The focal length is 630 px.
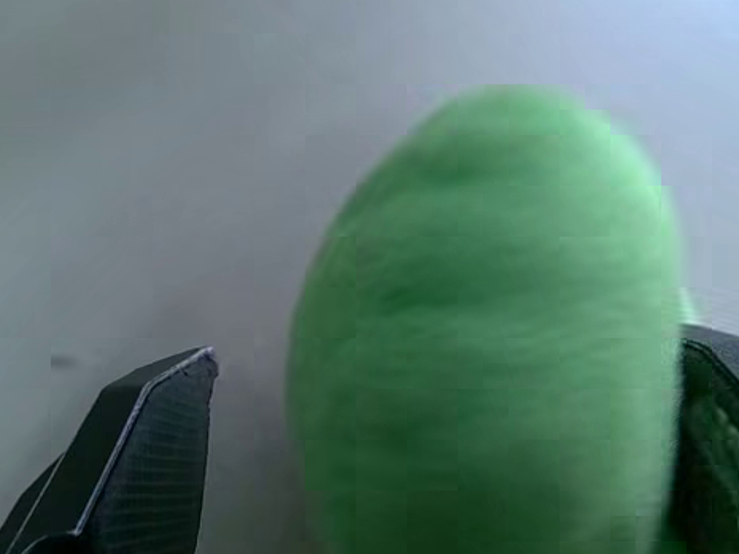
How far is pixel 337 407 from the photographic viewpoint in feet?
0.24

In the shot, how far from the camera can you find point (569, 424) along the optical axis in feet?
0.21

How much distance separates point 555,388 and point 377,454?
2.0 centimetres

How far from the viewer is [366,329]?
7.3 cm

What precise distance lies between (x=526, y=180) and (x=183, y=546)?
6.4cm

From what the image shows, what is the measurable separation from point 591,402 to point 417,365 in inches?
0.75

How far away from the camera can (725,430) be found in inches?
2.81

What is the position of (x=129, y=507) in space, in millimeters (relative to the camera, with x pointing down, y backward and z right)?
(25, -67, -26)

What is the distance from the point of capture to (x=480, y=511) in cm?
6.4

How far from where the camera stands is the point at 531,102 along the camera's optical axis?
0.09m

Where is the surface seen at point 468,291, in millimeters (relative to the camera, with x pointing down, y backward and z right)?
(2, -71, 11)

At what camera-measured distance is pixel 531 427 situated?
6.5 cm

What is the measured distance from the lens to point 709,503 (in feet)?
0.24

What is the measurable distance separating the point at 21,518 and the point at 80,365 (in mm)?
59

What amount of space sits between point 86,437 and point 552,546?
0.171 feet

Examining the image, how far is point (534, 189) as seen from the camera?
75mm

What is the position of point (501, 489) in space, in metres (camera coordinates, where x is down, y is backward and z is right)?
(0.022, -0.064, 0.014)

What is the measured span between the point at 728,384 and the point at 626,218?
2.2 cm
